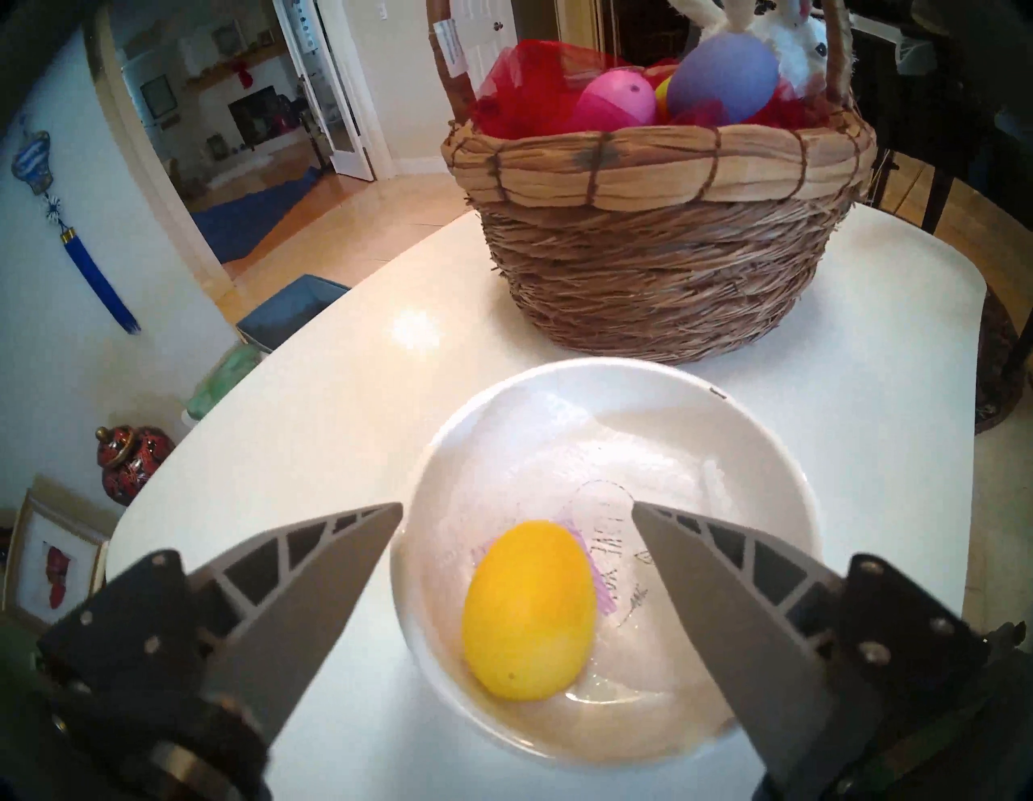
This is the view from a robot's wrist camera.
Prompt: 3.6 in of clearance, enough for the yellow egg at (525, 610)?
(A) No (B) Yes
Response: (B) Yes

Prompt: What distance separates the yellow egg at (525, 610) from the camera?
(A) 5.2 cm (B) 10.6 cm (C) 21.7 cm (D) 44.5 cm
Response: (B) 10.6 cm

